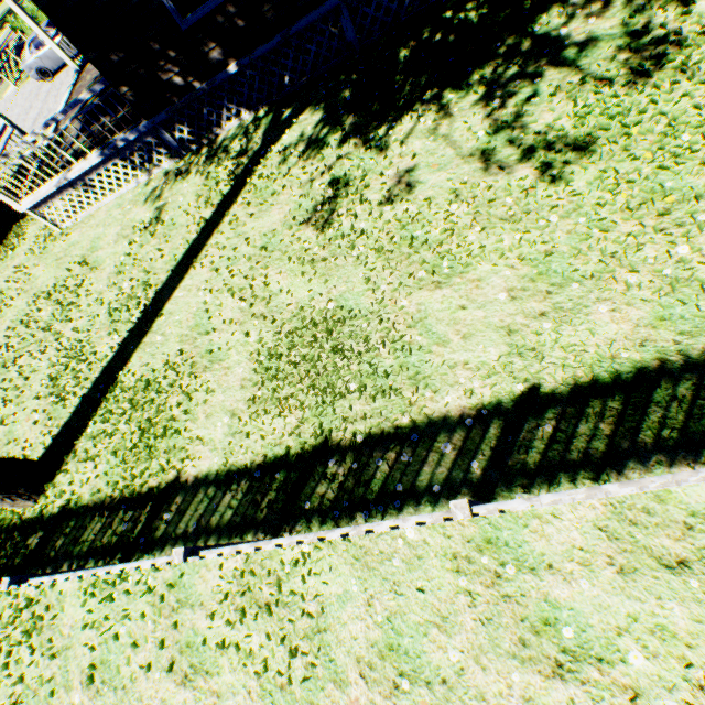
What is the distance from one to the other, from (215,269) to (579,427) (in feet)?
21.1

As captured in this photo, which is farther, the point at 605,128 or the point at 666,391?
the point at 605,128

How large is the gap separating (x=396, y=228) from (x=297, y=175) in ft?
9.29

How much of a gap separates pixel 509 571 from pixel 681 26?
285 inches

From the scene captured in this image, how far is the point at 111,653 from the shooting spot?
460 cm

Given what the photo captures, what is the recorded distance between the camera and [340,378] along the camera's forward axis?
189 inches

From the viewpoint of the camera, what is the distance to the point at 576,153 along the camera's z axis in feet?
15.3

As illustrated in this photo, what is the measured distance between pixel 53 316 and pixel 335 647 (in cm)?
972

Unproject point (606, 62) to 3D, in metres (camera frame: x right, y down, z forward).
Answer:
(3.63, -4.15, 5.04)

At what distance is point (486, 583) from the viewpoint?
130 inches

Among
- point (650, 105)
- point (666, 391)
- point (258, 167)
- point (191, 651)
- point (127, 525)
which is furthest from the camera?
point (258, 167)

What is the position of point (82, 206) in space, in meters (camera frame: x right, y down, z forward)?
(-8.30, -4.48, 10.82)

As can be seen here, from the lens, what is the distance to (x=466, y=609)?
10.8ft

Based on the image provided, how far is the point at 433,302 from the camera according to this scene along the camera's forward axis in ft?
15.3

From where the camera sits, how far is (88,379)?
7.19 m

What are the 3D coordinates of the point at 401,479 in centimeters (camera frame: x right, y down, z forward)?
(55, 143, 397)

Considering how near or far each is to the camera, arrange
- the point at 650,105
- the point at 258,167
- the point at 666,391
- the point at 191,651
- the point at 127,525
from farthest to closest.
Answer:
the point at 258,167 → the point at 127,525 → the point at 650,105 → the point at 191,651 → the point at 666,391

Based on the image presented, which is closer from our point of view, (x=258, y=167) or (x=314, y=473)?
(x=314, y=473)

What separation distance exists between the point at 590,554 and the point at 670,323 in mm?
2363

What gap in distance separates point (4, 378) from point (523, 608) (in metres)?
11.5

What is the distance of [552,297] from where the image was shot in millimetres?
4070

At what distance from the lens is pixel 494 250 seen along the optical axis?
4586 mm

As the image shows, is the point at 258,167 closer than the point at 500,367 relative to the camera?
No
